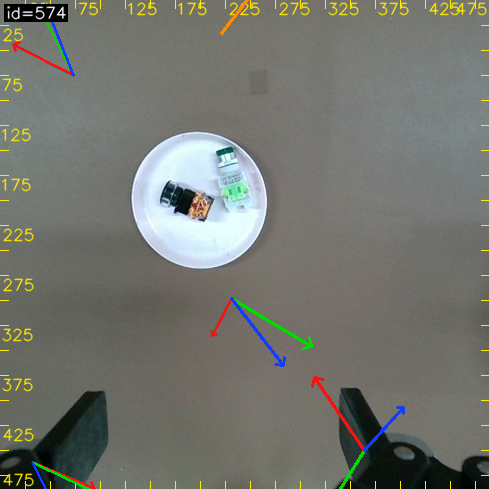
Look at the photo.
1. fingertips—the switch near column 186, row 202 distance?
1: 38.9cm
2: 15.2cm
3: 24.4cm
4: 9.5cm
1
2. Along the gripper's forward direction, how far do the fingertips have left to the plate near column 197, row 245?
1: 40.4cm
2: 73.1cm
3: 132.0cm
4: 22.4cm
1
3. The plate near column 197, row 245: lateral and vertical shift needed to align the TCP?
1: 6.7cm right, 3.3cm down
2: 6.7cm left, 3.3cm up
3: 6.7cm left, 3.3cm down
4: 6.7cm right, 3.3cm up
2
